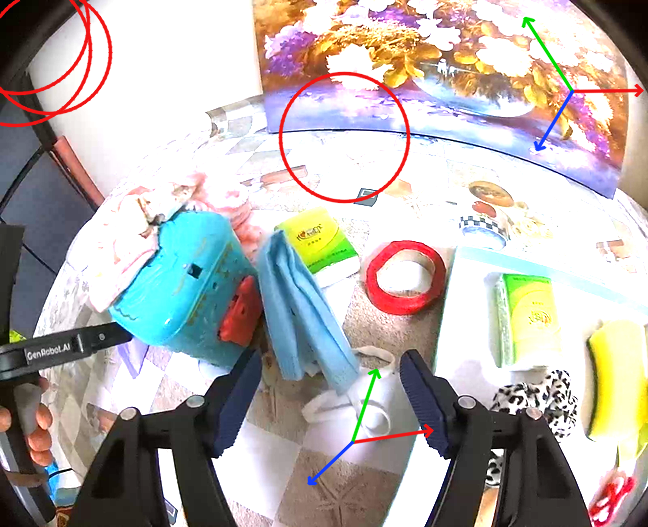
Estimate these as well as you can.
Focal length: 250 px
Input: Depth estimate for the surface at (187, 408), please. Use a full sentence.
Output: The camera sees the surface at (187, 408) at a depth of 6.6cm.
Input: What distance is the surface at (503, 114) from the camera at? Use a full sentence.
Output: From the viewpoint of this photo, the surface at (503, 114) is 20.4cm away.
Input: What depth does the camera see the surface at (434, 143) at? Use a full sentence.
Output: The distance from the camera to the surface at (434, 143) is 26.5cm.
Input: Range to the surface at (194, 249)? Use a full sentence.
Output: The range from the camera to the surface at (194, 249) is 11.1cm.
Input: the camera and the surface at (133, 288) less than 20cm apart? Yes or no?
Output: yes
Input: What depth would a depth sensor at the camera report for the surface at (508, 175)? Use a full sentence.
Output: From the lens, the surface at (508, 175) is about 21.8cm away.
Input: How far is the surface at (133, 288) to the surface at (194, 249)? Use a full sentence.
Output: A string stretched from the surface at (133, 288) to the surface at (194, 249) would measure 4.1cm.
